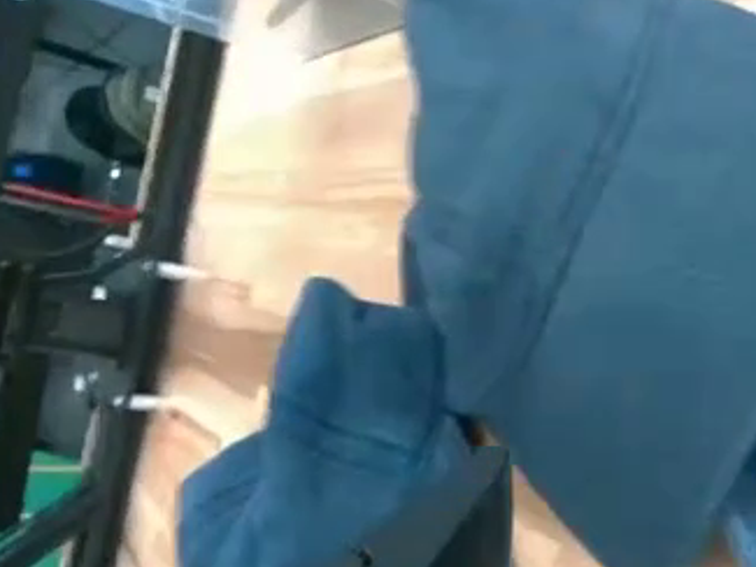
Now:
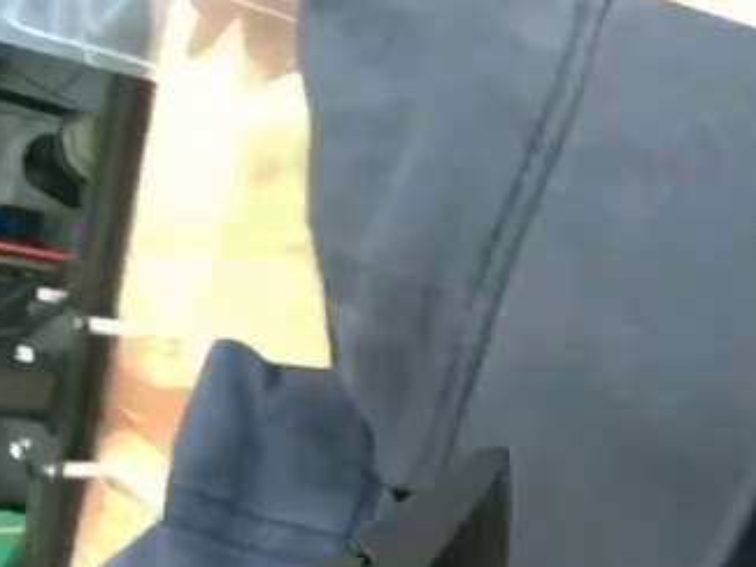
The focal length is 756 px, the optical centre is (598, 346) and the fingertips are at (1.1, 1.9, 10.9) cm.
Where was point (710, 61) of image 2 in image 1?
out of view
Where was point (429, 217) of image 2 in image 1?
[519, 178]
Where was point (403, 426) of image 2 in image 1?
[492, 346]
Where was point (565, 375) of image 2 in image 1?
[623, 311]
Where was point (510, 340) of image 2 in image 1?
[580, 281]
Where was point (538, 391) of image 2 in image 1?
[600, 325]
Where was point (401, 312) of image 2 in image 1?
[492, 254]
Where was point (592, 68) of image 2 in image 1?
[656, 59]
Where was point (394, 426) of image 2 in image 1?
[479, 349]
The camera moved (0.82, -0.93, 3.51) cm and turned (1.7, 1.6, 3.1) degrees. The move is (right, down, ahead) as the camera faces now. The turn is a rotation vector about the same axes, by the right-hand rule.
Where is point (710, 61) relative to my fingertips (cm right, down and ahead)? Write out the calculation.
In image 1: out of view, so can't triangulate
Depth ≈ 13.3 cm
Right of the camera = (x - centre x) * depth / focal length = (710 - 598) * 13.3 / 756 = 2.0 cm
Down from the camera = (y - centre y) * depth / focal length = (61 - 346) * 13.3 / 756 = -5.0 cm
Offset = (right, down, depth) - fingertips = (2.0, -5.0, 13.3) - (1.1, 1.9, 10.9) = (0.9, -6.9, 2.4) cm
Between the fingers? no
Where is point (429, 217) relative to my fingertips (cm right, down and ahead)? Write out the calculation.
In image 1: (519, 178)
Lens distortion: small
Corrected for the turn = (519, 178) rotated by (-1.7, -1.6, -3.1) degrees = (490, 206)
Shift in x = 490 - 429 = 61 px
Pixels from centre = 490 - 598 = -108 px
Depth = (focal length * move right - pixels from centre * move ahead) / shift = (756 * 0.82 - (-108) * 3.51) / 61 = (619.92 - (-379.08)) / 61 = 999 / 61 = 16.4 cm
Right of the camera = (x - centre x) * depth / focal length = (429 - 598) * 16.4 / 756 = -3.7 cm
Down from the camera = (y - centre y) * depth / focal length = (217 - 346) * 16.4 / 756 = -2.8 cm
Offset = (right, down, depth) - fingertips = (-3.7, -2.8, 16.4) - (1.1, 1.9, 10.9) = (-4.8, -4.7, 5.5) cm
Between the fingers? no
